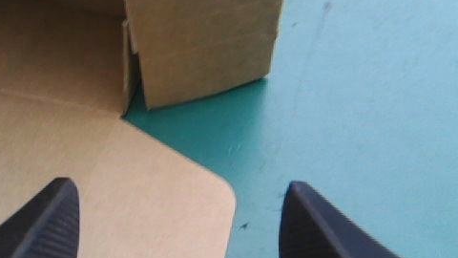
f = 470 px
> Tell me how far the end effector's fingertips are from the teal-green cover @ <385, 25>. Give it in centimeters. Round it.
Roughly 34 cm
